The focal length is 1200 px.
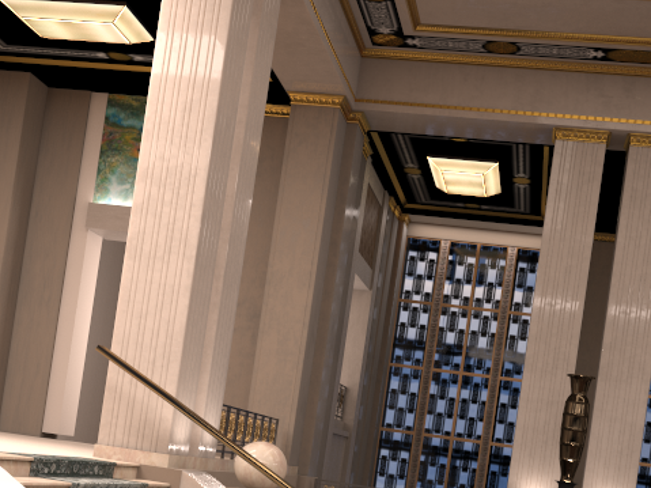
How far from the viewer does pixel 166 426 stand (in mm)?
11001

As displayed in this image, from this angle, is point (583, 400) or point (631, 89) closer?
point (583, 400)

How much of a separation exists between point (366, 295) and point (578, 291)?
19.8 feet

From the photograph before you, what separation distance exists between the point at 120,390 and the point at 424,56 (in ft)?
27.9

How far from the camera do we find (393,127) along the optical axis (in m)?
18.6

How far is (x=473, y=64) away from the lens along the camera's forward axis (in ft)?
58.2

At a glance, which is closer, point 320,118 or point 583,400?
point 583,400

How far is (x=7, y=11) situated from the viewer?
16.3 metres

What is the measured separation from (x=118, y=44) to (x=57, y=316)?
419 centimetres

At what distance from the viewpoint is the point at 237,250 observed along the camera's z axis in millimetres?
12708

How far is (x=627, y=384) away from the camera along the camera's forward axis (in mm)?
16643

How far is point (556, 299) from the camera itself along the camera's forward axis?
1704 cm

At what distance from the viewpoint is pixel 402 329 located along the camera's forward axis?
974 inches

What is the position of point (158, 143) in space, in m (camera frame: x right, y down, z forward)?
(-1.59, -0.94, 11.56)

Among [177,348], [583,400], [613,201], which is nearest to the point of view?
[177,348]

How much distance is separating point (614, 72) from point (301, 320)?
554 centimetres

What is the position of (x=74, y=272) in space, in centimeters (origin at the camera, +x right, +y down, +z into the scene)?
(-386, 43, 1838)

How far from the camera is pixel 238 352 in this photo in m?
17.7

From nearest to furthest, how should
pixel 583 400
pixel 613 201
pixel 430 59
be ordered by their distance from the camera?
pixel 583 400 < pixel 430 59 < pixel 613 201

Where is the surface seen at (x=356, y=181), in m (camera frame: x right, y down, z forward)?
(0.46, -0.92, 18.49)

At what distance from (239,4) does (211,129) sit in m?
1.32

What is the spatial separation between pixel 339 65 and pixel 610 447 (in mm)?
6377

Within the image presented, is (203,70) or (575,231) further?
(575,231)
